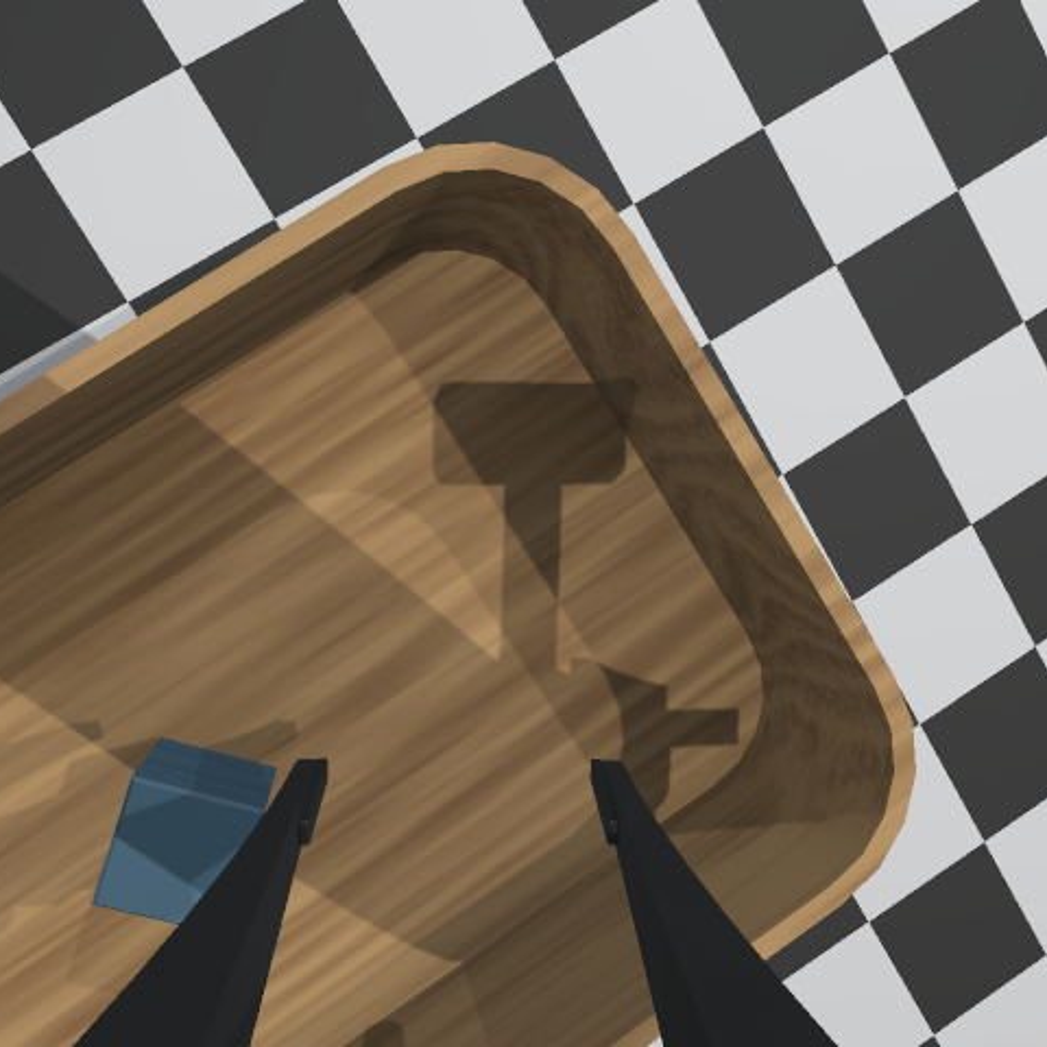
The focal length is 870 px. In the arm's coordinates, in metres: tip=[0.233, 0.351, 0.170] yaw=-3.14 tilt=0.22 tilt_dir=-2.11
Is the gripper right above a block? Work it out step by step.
Block: at (179, 829)
Spot straight below the gripper: (425, 667)
Gap right in the picture ≈ -0.063 m
Gap up in the picture ≈ -0.032 m
Picture right, in the arm's axes = (cos(yaw), sin(yaw)) = (cos(-3.14), sin(-3.14)) = (-1.000, -0.002)
Picture up, in the arm's axes = (-sin(yaw), cos(yaw)) = (0.002, -1.000)
Move = gap right · picture right + gap up · picture up = -0.063 · (-1.000, -0.002) + (-0.032) · (0.002, -1.000) = (0.063, 0.032) m
Goal = tip + move = (0.233, 0.351) + (0.063, 0.032) = (0.296, 0.383) m
Length of the move = √(0.063² + 0.032²) = 0.071 m
Lined up (within 0.02 m)? 0.071 ≥ 0.02, so no
